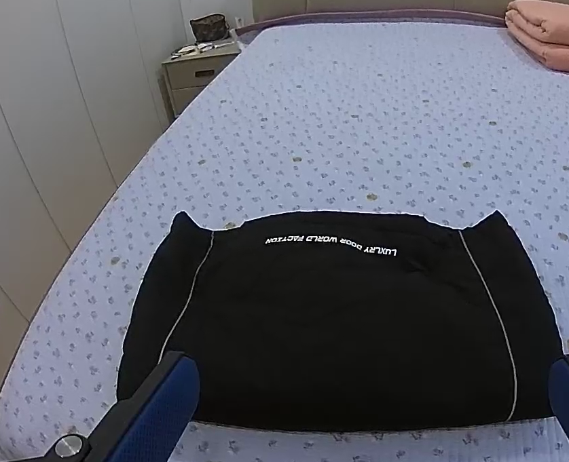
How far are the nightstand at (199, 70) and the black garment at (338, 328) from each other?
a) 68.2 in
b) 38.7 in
a)
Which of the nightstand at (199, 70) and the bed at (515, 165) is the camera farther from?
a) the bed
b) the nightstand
b)
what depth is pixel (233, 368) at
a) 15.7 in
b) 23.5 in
a)
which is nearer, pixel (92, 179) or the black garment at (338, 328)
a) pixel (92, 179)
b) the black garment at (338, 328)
b)
